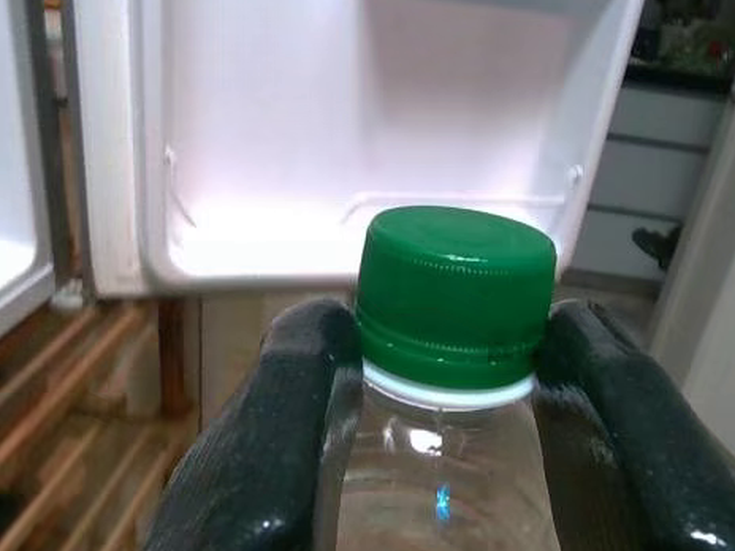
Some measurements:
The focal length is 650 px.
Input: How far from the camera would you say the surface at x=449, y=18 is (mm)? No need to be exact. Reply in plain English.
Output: The depth at the surface at x=449, y=18 is 442 millimetres.
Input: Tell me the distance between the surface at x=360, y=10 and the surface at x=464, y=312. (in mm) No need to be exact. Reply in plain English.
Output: The segment joining the surface at x=360, y=10 and the surface at x=464, y=312 has a length of 394 millimetres.
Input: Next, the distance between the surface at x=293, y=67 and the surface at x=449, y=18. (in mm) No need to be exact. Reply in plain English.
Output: The direct distance between the surface at x=293, y=67 and the surface at x=449, y=18 works out to 113 millimetres.
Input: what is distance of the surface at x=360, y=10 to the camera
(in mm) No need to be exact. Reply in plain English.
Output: The surface at x=360, y=10 sits 431 millimetres from the camera.
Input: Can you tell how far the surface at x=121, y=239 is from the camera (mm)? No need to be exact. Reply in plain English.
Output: The surface at x=121, y=239 is at a depth of 401 millimetres.
